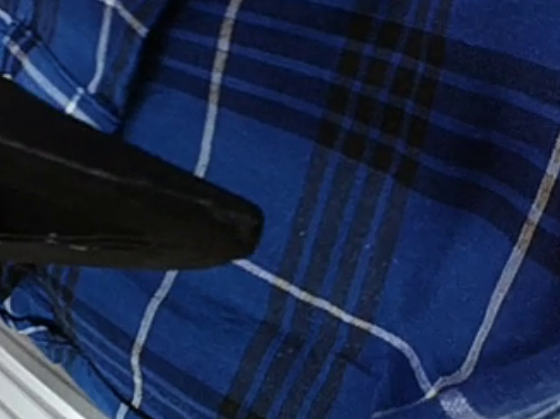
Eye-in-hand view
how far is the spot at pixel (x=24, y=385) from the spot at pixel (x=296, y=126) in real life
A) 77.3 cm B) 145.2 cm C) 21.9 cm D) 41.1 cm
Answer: C
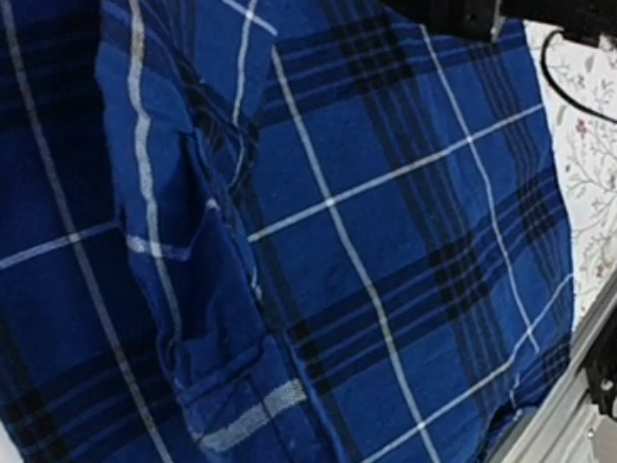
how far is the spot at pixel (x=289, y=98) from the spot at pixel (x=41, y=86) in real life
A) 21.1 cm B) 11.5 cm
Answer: B
